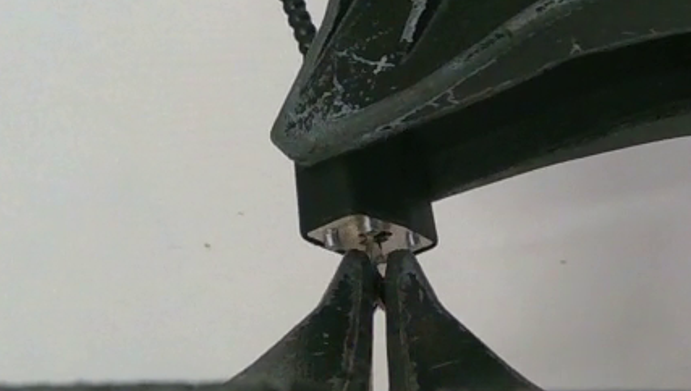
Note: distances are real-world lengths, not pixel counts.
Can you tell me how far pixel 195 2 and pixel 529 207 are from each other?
225mm

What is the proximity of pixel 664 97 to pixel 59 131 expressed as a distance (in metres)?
0.264

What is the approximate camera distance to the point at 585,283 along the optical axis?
43.2 cm

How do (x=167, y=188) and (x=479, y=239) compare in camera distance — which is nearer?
(x=167, y=188)

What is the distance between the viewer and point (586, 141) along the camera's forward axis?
0.464 feet

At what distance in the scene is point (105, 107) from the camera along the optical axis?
325 millimetres

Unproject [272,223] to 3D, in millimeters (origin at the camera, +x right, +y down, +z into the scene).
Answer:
(-36, 14, 352)

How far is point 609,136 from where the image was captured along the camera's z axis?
0.455 ft

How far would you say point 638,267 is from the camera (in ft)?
1.487

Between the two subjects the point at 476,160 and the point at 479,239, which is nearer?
the point at 476,160

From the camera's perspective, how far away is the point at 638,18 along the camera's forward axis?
0.095m

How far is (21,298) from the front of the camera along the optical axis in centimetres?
30.5

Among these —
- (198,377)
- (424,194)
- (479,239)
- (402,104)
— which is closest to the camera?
(402,104)

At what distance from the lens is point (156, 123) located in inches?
13.13

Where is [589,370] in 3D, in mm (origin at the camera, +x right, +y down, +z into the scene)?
(153, 110, 430)

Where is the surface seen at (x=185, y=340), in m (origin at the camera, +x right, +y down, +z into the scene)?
(-0.074, 0.068, 0.331)

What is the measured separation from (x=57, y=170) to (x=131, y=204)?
0.115 feet

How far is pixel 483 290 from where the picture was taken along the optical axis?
401 mm

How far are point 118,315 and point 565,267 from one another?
26.2 cm

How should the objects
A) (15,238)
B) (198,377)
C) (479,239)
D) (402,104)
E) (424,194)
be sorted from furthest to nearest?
1. (479,239)
2. (198,377)
3. (15,238)
4. (424,194)
5. (402,104)

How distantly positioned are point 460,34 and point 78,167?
9.52 inches

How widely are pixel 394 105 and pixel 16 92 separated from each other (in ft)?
0.786

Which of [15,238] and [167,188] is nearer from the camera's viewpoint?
[15,238]
